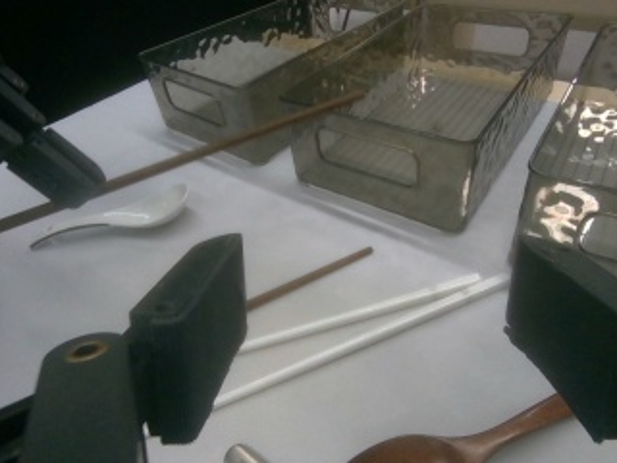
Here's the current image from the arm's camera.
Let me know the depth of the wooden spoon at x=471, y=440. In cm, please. ~18.7cm
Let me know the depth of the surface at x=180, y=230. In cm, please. ~34.0cm
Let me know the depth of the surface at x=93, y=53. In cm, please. ~64.9cm
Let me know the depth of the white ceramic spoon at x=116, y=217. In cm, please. ~34.9cm
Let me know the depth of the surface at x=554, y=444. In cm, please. ~18.9cm
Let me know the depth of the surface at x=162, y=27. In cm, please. ~72.0cm
